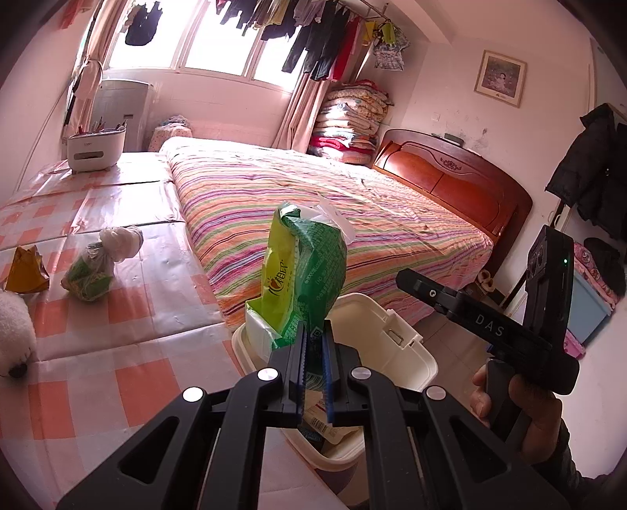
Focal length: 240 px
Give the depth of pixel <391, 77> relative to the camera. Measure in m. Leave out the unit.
2.112
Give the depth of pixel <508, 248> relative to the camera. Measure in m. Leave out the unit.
1.508
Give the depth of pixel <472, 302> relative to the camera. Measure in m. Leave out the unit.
0.130
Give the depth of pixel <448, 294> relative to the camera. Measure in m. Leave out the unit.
0.155
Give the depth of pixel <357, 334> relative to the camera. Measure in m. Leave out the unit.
0.355
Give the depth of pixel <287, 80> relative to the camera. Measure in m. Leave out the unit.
2.257
